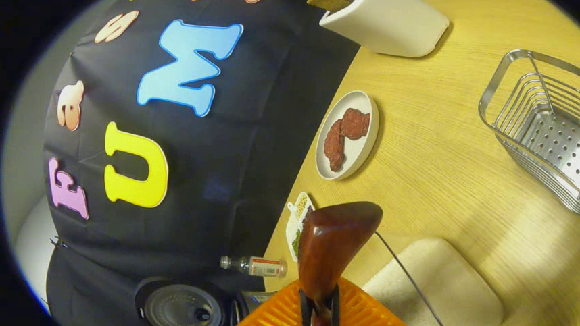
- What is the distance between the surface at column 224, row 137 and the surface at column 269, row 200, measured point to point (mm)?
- 297 mm
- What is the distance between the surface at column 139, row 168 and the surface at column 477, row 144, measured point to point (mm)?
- 914 mm
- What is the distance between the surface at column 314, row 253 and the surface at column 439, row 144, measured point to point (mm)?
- 253 mm
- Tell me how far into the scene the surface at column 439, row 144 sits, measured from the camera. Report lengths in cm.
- 23.7 cm
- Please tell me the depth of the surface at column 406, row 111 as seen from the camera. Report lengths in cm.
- 31.5 cm
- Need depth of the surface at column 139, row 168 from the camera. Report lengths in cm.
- 66.5 cm
